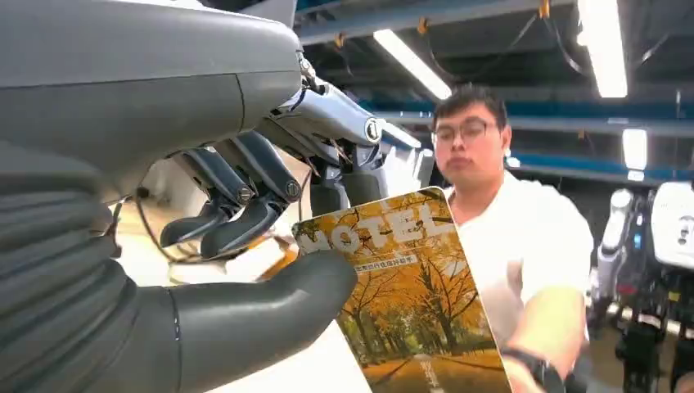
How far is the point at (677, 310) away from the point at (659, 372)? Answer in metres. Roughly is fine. 0.30 m
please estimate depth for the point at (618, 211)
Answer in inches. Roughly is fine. 71 in
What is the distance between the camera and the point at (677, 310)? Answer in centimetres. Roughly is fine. 160 cm
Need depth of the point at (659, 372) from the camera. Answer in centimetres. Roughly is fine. 163 cm
